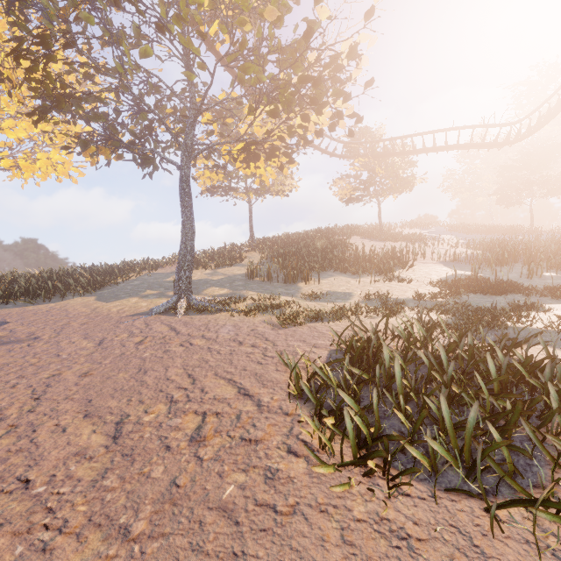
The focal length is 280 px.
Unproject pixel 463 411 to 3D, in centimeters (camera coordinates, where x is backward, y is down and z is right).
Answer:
(-453, 212, 295)

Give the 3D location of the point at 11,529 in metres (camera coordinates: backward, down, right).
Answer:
(-2.69, 2.39, -2.57)

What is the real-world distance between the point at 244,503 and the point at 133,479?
4.50ft

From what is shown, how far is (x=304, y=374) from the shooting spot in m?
5.88

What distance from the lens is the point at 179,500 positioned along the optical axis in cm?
298

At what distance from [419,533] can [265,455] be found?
5.91ft

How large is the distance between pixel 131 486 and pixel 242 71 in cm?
1247

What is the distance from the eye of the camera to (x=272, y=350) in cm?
728

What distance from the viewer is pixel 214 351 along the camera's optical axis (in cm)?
727

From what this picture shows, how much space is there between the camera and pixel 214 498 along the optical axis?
3.00 meters

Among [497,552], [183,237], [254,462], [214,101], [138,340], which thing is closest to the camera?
[497,552]

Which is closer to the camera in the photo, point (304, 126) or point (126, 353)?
point (126, 353)

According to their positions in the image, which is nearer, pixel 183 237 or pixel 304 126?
pixel 183 237

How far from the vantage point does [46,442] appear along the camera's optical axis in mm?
3938

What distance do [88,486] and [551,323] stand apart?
40.3 ft

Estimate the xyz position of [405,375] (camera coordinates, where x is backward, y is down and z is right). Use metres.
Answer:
(-5.46, 1.85, 2.43)

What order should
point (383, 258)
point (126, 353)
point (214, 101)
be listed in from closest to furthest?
point (126, 353) → point (383, 258) → point (214, 101)

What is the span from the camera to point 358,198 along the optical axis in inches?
1283

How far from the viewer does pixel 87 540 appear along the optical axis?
2.58m

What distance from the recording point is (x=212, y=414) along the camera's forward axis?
14.9 ft

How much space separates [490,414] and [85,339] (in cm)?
1012

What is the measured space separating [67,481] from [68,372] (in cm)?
382

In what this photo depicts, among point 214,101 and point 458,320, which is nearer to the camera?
point 458,320
